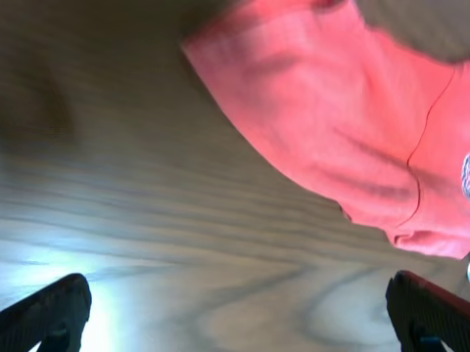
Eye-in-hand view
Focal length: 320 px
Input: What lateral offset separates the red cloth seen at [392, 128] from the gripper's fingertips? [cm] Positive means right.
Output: 12.4
